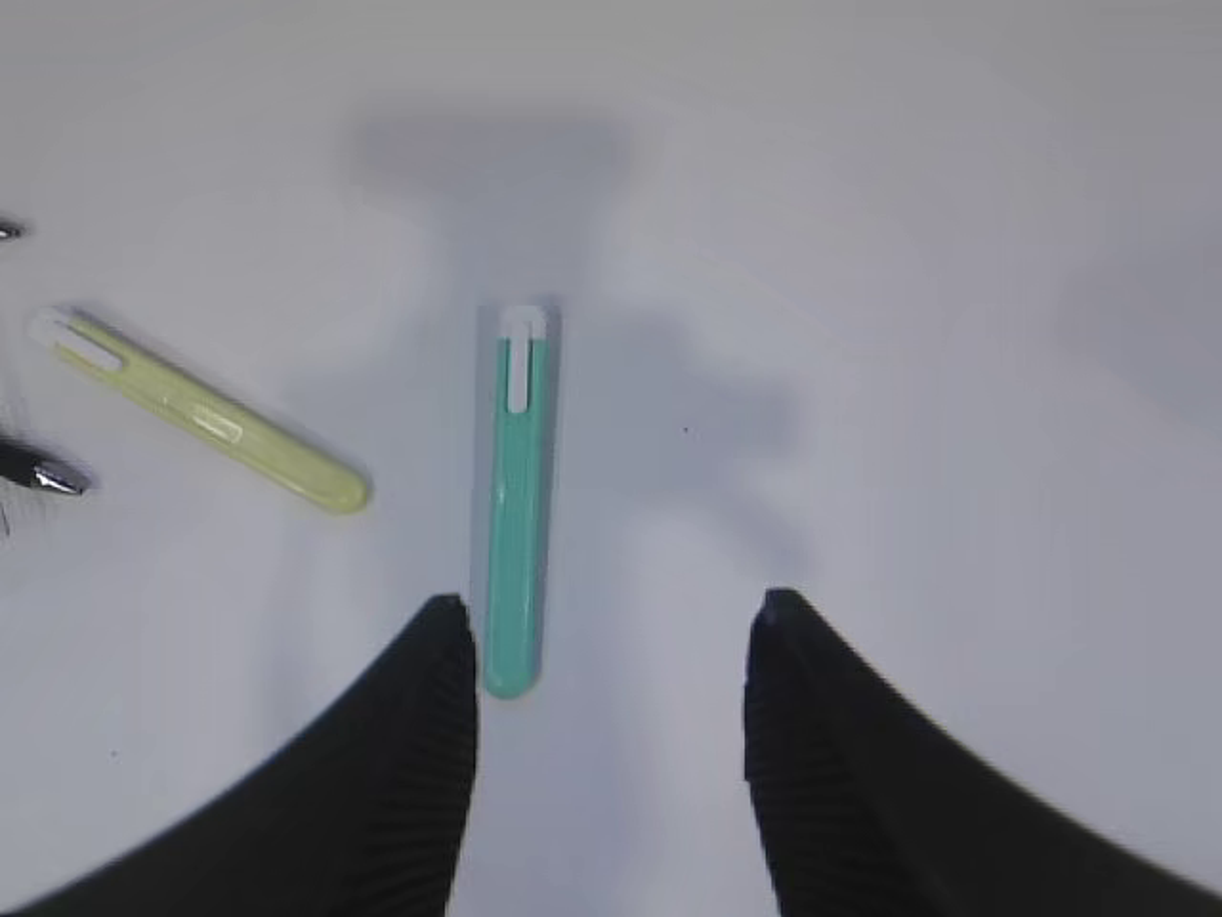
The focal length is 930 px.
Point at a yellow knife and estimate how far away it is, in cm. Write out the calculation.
Pixel: (201, 409)
Edges: (41, 316), (365, 505)
Size in pixels = sqrt((365 - 41)^2 + (505 - 316)^2) = 375 px
Physical size: about 12.8 cm
Depth = focal length * physical size / size in pixels = 930 * 12.8 / 375 = 31.7 cm
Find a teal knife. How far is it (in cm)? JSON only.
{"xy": [518, 497], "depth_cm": 29.9}
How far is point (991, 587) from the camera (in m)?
0.29
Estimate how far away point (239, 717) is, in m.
0.31
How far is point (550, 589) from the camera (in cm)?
30.6
